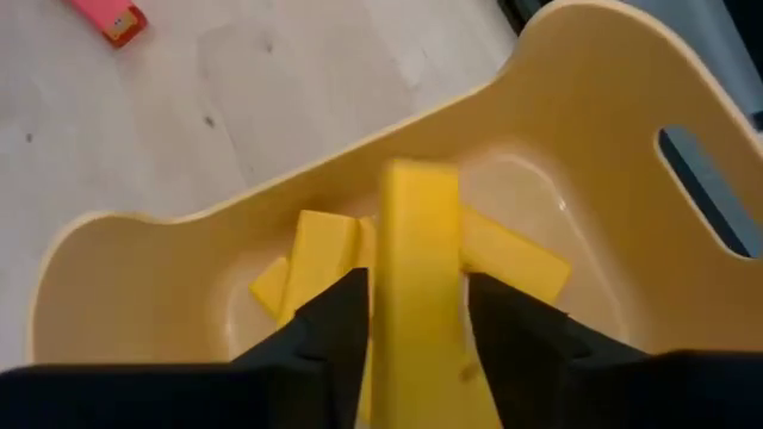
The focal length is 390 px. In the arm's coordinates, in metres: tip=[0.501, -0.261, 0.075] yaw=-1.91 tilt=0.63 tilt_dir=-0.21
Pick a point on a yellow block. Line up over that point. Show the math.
Yellow block: at (324, 240)
Where the gripper would land: (420, 284)
Gap right in the image ~ -0.038 m
Gap up in the image ~ 0.021 m
Image right, in the arm's axes = (cos(yaw), sin(yaw)) = (cos(-1.91), sin(-1.91)) = (-0.333, -0.943)
Image up, in the arm's axes = (-sin(yaw), cos(yaw)) = (0.943, -0.333)
Move = gap right * image right + gap up * image up = -0.038 * (-0.333, -0.943) + 0.021 * (0.943, -0.333) = (0.032, 0.029) m
Goal = tip + move = (0.501, -0.261) + (0.032, 0.029) = (0.533, -0.232) m
Distance to move = sqrt(0.032**2 + 0.029**2) = 0.043 m
Lined up already (within 0.02 m)? 0.043 >= 0.02, so no
